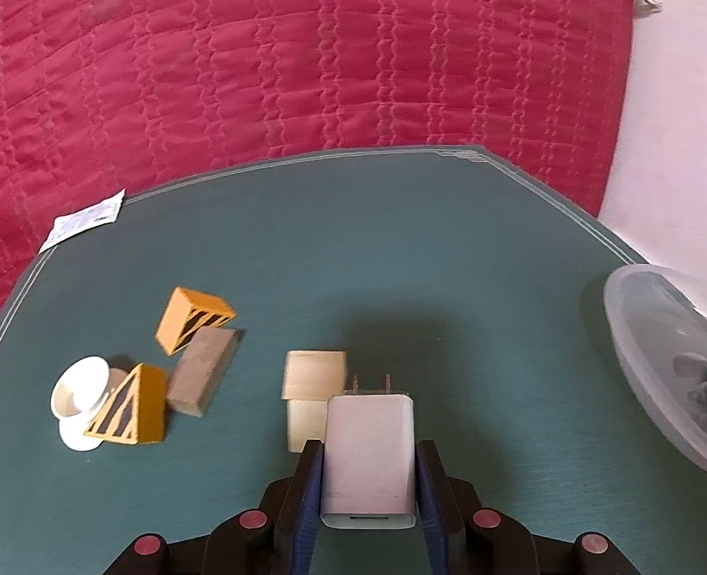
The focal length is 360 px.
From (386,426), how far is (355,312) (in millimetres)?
147

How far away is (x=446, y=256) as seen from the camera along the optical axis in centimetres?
31.3

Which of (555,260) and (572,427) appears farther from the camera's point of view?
(555,260)

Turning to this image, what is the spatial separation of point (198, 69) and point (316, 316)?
50.0cm

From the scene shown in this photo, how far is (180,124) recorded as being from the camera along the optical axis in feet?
1.684

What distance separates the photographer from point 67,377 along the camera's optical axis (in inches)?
7.14

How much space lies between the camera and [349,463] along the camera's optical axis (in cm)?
10.1

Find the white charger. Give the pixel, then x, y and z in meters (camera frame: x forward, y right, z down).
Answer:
(369, 460), at (0.102, 0.005, 0.053)

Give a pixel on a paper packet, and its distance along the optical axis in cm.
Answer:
[83, 222], 44.2 cm

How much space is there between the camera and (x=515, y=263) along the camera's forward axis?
0.308 m

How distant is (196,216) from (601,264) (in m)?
0.459

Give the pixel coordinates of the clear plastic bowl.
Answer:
(636,319)

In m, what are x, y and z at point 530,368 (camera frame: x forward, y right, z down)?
(0.208, 0.114, 0.049)

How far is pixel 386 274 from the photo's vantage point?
0.955 ft

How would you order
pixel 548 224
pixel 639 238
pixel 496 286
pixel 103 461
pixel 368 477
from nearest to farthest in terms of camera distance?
pixel 368 477 → pixel 103 461 → pixel 496 286 → pixel 548 224 → pixel 639 238

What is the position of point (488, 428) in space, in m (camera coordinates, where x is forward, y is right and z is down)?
(0.174, 0.073, 0.074)

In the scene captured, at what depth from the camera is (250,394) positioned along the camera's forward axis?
0.198 metres

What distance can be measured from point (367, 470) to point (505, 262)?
260 millimetres

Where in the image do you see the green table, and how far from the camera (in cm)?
(371, 272), 29.3 cm

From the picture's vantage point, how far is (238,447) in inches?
6.68

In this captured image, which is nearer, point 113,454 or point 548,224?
point 113,454

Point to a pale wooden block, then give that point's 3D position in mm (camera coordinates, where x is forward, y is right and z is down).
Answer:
(312, 395), at (172, -20, 53)
